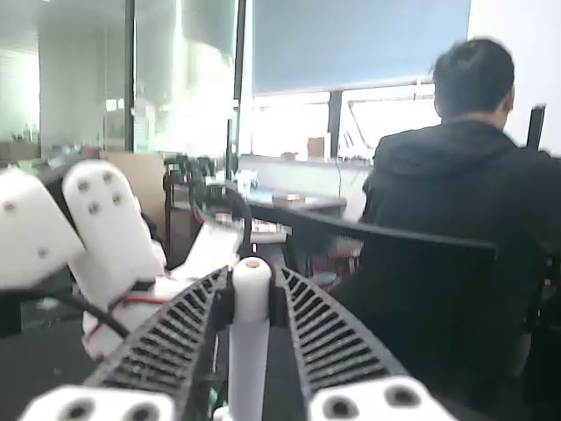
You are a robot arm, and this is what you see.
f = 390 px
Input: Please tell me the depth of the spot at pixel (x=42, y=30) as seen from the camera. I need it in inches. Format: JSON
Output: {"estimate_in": 85.6}
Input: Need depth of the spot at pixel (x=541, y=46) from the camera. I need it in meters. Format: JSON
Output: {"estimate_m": 2.035}
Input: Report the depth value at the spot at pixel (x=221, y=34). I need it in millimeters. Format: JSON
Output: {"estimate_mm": 2885}
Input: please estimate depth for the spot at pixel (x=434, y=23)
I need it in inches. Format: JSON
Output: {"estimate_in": 93.4}
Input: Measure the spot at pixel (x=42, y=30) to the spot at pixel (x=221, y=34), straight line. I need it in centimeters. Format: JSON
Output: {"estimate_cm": 115.9}
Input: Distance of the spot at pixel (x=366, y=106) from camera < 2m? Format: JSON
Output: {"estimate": false}
